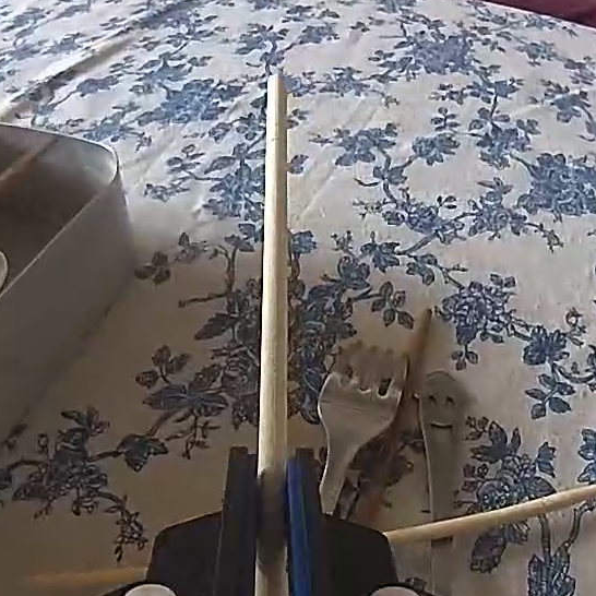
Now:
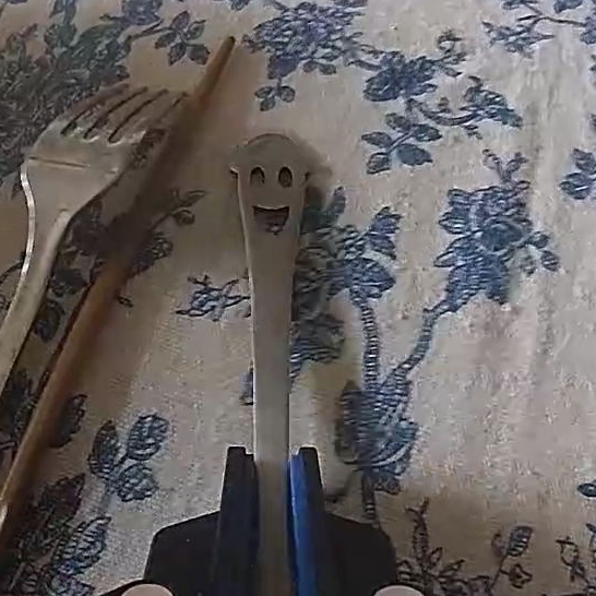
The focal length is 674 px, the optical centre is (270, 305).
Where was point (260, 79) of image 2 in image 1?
[452, 344]
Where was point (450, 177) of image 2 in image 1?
[582, 420]
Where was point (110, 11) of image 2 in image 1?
[328, 273]
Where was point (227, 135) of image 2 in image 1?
[437, 388]
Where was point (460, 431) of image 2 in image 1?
out of view
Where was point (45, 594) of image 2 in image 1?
out of view
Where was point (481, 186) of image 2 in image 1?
out of view
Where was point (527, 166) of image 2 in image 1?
out of view
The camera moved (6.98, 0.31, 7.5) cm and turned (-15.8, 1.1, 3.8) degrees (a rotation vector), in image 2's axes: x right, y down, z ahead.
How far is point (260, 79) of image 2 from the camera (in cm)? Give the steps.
In image 1: (452, 344)
Lens distortion: too large to triangulate
Depth by eye: about 18.6 cm
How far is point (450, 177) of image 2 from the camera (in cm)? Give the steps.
In image 1: (582, 420)
Lens distortion: too large to triangulate
Depth by eye: about 16.6 cm
